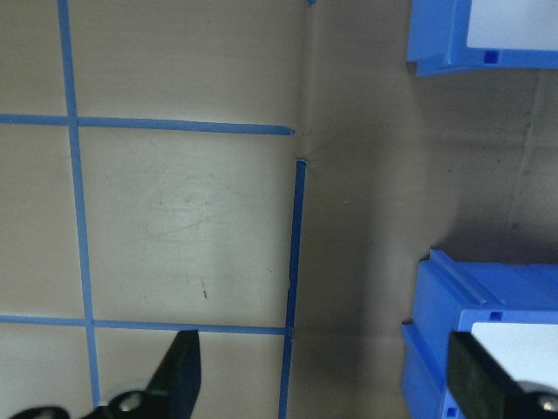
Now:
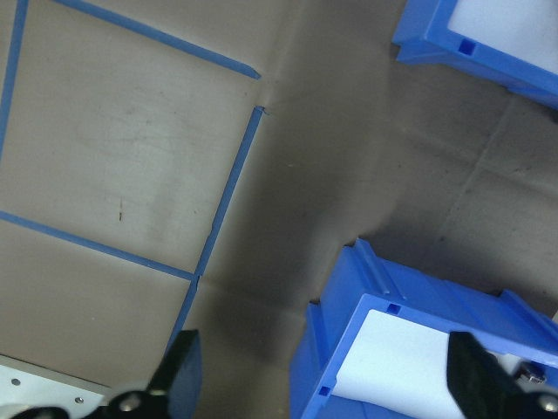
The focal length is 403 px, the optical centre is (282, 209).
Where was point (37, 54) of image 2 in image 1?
[97, 176]
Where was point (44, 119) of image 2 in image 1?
[117, 229]
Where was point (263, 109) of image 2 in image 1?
[305, 159]
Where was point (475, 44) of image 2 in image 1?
[498, 52]
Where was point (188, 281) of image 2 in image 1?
[282, 336]
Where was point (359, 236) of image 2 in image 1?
[431, 247]
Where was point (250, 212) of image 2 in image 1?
[321, 255]
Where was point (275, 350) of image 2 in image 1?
[382, 378]
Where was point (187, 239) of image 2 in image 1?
[270, 297]
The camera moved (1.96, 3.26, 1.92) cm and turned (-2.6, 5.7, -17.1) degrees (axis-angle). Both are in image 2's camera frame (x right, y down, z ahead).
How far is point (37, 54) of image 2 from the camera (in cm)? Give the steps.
Match in image 1: (97, 176)
Lens distortion: small
Without the rotation = (97, 176) rotated by (2.6, -5.7, 17.1) degrees = (67, 93)
Shift in y = 93 - 54 = 39 px
Pixels from centre = 93 - 209 = -116 px
Depth = (focal length * move down - pixels from centre * move ahead) / shift = (403 * 3.26 - (-116) * 1.92) / 39 = (1313.78 - (-222.72)) / 39 = 1536.5 / 39 = 39.4 cm
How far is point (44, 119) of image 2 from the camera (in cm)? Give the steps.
Match in image 1: (117, 229)
Lens distortion: small
Without the rotation = (117, 229) rotated by (2.6, -5.7, 17.1) degrees = (73, 154)
Shift in y = 154 - 119 = 35 px
Pixels from centre = 154 - 209 = -55 px
Depth = (focal length * move down - pixels from centre * move ahead) / shift = (403 * 3.26 - (-55) * 1.92) / 35 = (1313.78 - (-105.6)) / 35 = 1419.38 / 35 = 40.6 cm
